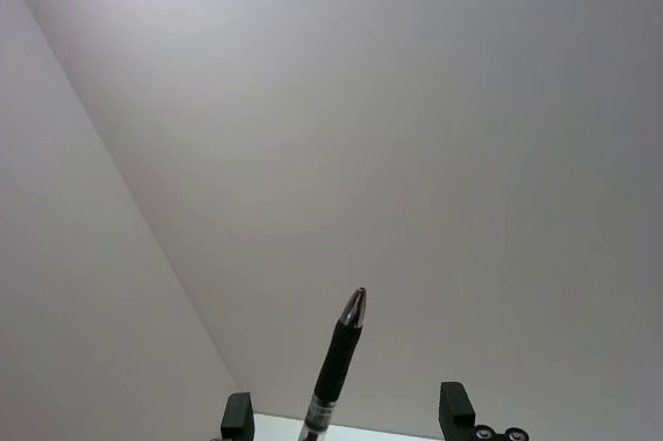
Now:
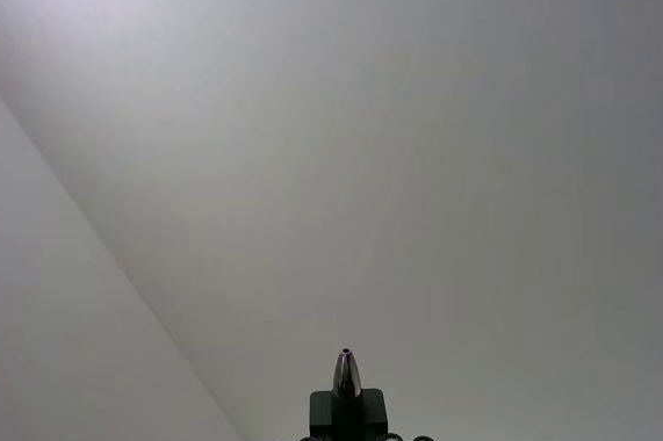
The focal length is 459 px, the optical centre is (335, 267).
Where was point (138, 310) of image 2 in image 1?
[160, 265]
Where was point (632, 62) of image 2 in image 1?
[639, 63]
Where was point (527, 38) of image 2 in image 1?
[546, 33]
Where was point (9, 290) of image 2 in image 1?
[45, 232]
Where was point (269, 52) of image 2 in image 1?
[308, 27]
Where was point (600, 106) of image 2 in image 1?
[607, 102]
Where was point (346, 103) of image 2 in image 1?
[374, 81]
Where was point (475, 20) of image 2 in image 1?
[500, 12]
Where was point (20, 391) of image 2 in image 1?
[47, 326]
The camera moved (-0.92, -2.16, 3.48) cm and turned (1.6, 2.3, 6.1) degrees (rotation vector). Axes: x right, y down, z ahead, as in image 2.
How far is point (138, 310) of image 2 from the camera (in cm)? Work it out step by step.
In image 1: (160, 265)
Lens distortion: small
Corrected for the turn = (160, 265) rotated by (-1.6, -2.3, -6.1) degrees = (140, 298)
Parallax in y = 298 - 310 = -12 px
Pixels from centre = 298 - 267 = 31 px
Depth = (focal length * move down - pixels from centre * move ahead) / parallax = (459 * (-2.16) - 31 * 3.48) / (-12) = (-991.44 - 107.88) / (-12) = -1099.32 / (-12) = 91.6 cm
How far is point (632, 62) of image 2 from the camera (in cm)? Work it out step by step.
In image 1: (639, 63)
Lens distortion: small
Corrected for the turn = (639, 63) rotated by (-1.6, -2.3, -6.1) degrees = (588, 54)
Parallax in x = 588 - 632 = -44 px
Pixels from centre = 588 - 335 = 253 px
Depth = (focal length * move right - pixels from centre * move ahead) / parallax = (459 * (-0.92) - 253 * 3.48) / (-44) = (-422.28 - 880.44) / (-44) = -1302.72 / (-44) = 29.6 cm
